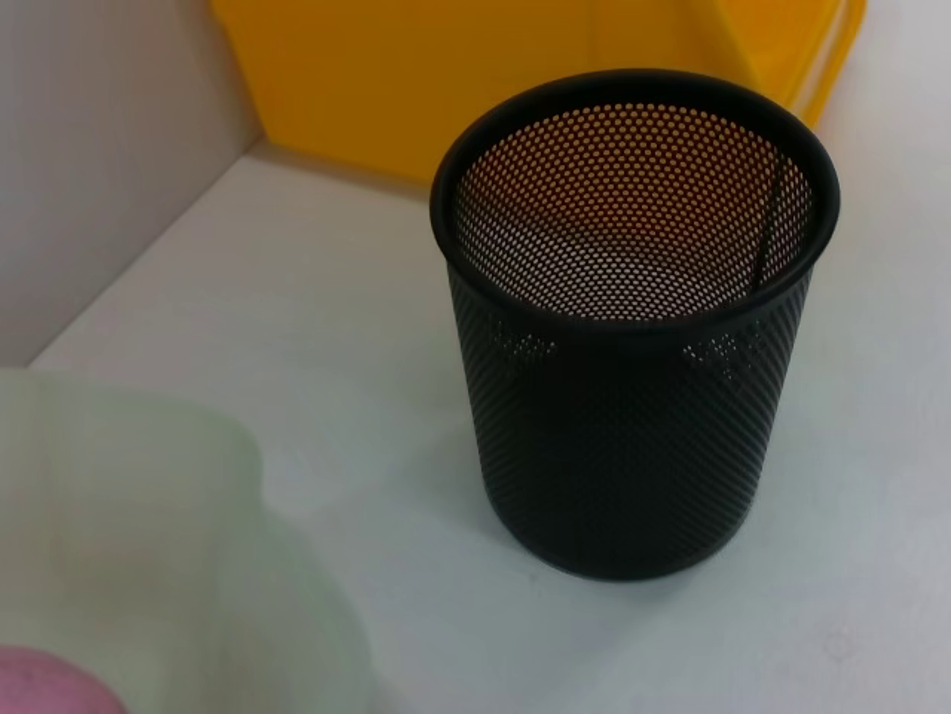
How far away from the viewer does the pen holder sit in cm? About 16.7cm
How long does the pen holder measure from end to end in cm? About 12.7cm
